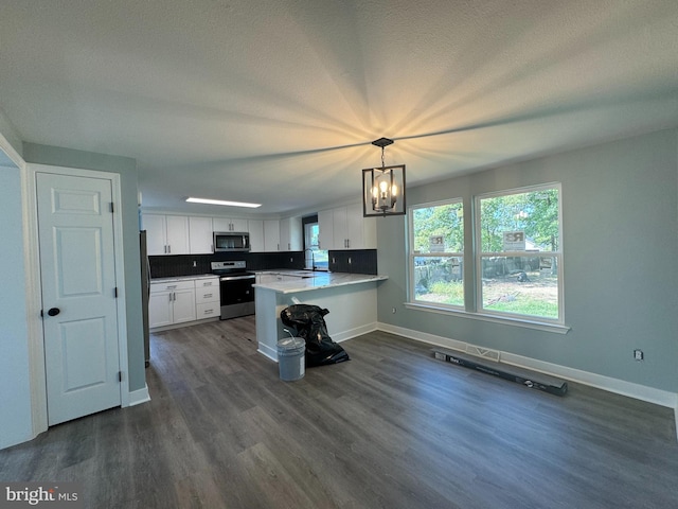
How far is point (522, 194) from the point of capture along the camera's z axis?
10.5 feet

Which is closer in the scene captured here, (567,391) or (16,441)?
(16,441)

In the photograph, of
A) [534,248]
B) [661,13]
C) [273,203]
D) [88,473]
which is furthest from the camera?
[273,203]

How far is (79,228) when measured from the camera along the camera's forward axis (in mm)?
2369

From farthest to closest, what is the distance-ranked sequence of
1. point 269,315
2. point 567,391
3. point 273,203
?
point 273,203, point 269,315, point 567,391

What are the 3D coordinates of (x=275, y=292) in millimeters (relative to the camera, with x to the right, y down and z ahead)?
(-818, 488, 3564)

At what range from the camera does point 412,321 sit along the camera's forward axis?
430 centimetres

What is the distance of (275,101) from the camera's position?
1.67 m

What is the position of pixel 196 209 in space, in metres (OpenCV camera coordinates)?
(-2.82, -0.89, 5.44)

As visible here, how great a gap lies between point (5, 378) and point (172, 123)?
7.36ft

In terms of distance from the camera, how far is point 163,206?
5012 millimetres

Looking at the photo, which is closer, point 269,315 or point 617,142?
point 617,142

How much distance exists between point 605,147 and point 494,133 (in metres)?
1.32

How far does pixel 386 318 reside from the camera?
4715 mm

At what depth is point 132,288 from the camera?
8.55 feet

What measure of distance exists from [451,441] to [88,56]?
10.2 feet

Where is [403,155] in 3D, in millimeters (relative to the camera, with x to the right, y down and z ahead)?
(641, -991, 2746)

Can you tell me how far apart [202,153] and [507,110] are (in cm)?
247

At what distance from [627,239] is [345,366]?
10.1ft

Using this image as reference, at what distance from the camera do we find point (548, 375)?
2941 mm

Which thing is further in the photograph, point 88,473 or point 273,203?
point 273,203

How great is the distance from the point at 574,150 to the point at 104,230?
4573 mm

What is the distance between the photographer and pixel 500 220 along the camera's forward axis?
340 centimetres
